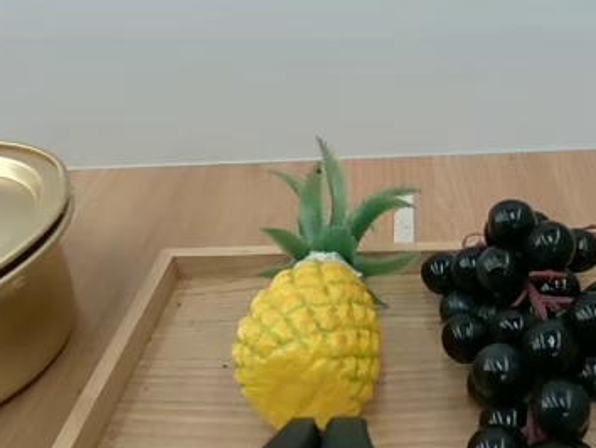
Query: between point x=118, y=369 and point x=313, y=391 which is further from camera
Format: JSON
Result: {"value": "point x=118, y=369"}
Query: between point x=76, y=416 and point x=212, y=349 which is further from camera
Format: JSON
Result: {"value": "point x=212, y=349"}
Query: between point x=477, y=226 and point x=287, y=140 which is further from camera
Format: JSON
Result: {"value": "point x=287, y=140"}
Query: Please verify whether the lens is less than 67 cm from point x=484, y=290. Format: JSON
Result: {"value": true}
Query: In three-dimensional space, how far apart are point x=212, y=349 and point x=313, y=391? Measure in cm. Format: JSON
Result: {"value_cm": 9.5}
